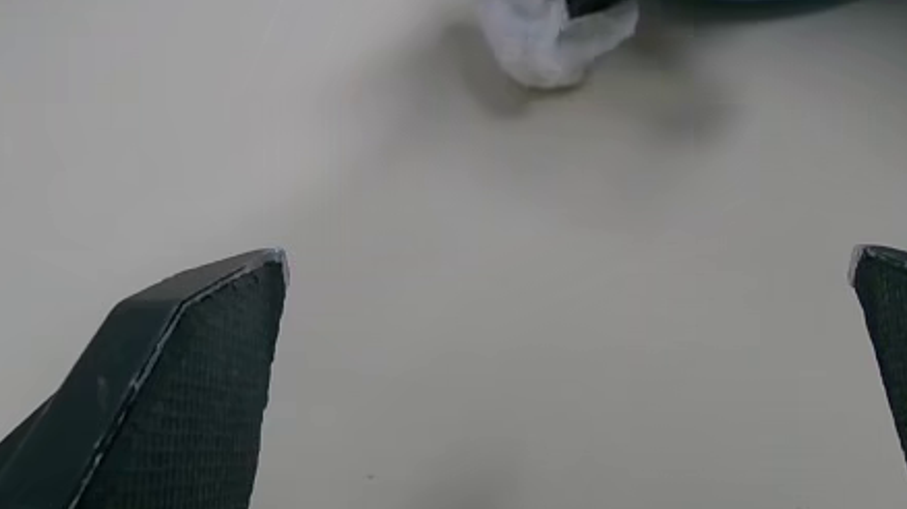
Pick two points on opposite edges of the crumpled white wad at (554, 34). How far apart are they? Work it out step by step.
True size ≈ 4.6 cm
Endpoints: (479, 6), (605, 53)
Size in pixels = √((605 − 479)² + (53 − 6)²) = 134 px
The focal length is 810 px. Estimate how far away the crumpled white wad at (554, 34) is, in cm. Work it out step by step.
Depth = focal length × true size / size in pixels = 810 × 4.6 / 134 = 27.8 cm
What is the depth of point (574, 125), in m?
0.260
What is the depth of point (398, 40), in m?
0.305
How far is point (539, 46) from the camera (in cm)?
26.4
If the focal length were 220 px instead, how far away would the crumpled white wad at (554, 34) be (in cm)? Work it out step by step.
Depth = focal length × true size / size in pixels = 220 × 4.6 / 134 = 7.6 cm
